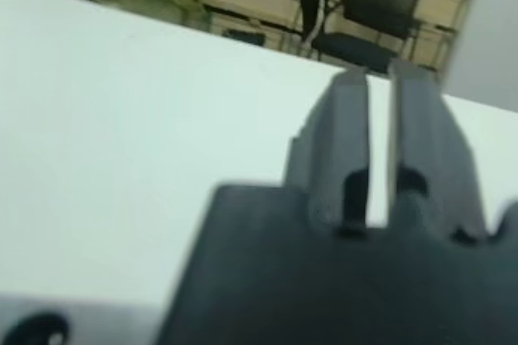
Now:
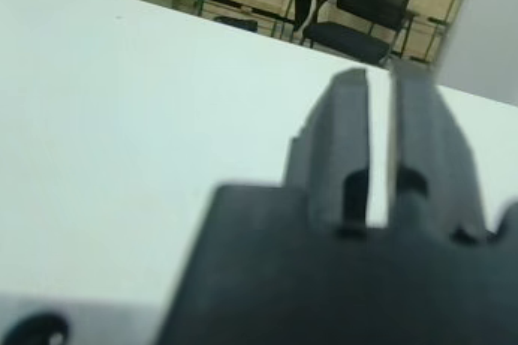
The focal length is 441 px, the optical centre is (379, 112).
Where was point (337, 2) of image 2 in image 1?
[344, 12]
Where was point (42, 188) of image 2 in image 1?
[65, 221]
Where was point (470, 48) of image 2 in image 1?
[478, 55]
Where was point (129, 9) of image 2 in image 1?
[143, 30]
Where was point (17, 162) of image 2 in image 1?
[38, 195]
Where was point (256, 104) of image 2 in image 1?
[273, 124]
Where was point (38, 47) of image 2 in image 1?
[55, 72]
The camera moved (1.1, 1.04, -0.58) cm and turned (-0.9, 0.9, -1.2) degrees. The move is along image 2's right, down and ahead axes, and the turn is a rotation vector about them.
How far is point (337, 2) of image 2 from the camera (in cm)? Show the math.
In image 1: (344, 12)
Lens distortion: small
Without the rotation = (344, 12) rotated by (0.9, -0.9, 1.2) degrees = (339, 4)
Disparity in x = 339 − 337 = 2 px, too small to triangulate
Estimated depth ≈ 304.0 cm
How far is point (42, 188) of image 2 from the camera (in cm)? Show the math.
In image 1: (65, 221)
Lens distortion: small
Without the rotation = (65, 221) rotated by (0.9, -0.9, 1.2) degrees = (53, 208)
Disparity in y = 208 − 188 = 20 px
Pixels from centre = 208 − 112 = 96 px
Depth = (focal length × move down − pixels from centre × move ahead) / disparity = (441 × 1.04 − 96 × (-0.58)) / 20 = (458.64 − (-55.68)) / 20 = 514.32 / 20 = 25.7 cm
